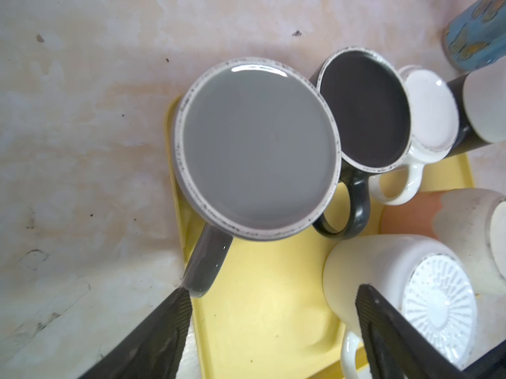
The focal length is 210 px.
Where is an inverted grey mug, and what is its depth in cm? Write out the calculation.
Position in the image: (253, 147)
Edge pixels: (178, 181), (340, 166)
Apparent span = sqrt((340 - 178)^2 + (181 - 166)^2) = 163 px
Real span: about 7.3 cm
Distance = focal length * real span / apparent span = 210 * 7.3 / 163 = 9.4 cm
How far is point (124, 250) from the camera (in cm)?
16.6
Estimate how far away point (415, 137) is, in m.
0.17
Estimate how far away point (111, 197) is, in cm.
16.8
